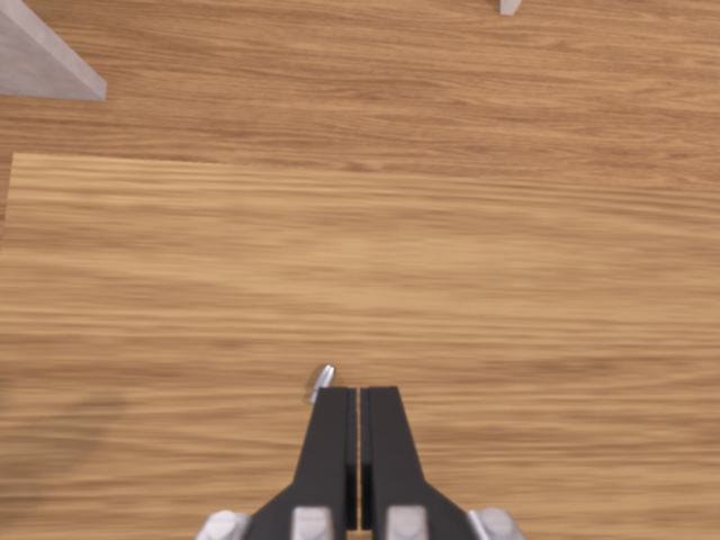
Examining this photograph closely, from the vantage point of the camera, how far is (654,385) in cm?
37.4

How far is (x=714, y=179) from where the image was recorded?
139.0 centimetres

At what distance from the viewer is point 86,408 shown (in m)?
0.33

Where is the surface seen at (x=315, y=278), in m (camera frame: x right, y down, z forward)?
(-0.047, 0.009, 0.358)

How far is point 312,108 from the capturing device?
129.3 cm

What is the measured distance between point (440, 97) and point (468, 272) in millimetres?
1198

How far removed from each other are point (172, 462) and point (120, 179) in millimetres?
290

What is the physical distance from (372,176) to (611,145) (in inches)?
57.77

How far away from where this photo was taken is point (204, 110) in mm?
1261

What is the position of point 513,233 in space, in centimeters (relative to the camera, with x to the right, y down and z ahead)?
(17.1, -4.1, 37.8)

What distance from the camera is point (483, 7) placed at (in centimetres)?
138.6

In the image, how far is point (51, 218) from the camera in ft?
1.13

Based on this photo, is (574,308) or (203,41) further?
(203,41)

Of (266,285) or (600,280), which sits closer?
(266,285)

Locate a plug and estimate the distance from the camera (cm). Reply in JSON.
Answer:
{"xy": [323, 379], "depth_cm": 33.3}

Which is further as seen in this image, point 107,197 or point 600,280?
point 600,280

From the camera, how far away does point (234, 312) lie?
34.8 cm

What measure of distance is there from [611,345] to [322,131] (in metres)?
1.18
